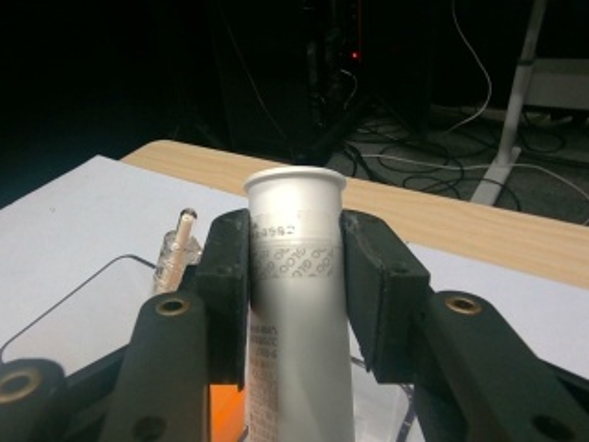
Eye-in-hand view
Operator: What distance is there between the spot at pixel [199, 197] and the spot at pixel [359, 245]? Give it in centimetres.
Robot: 31.5 cm
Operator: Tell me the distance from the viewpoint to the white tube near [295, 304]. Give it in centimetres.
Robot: 8.8 cm
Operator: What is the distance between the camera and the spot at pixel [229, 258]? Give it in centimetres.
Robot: 7.8 cm
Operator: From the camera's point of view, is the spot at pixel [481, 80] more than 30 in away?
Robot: Yes
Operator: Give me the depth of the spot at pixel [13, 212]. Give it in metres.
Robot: 0.396 m
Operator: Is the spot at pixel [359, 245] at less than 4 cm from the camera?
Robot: No
